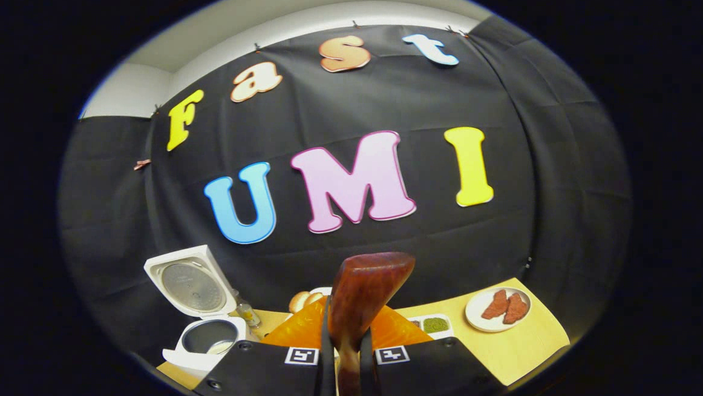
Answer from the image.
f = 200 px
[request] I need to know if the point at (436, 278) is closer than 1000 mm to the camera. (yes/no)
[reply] Yes
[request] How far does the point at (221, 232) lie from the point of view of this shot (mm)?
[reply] Approx. 638 mm
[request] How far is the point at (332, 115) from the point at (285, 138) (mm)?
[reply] Approx. 179 mm
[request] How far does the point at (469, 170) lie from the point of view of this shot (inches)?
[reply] Approx. 22.3 in
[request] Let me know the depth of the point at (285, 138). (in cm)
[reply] Approx. 60.3 cm
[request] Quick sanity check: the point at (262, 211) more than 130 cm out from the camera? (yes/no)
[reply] No
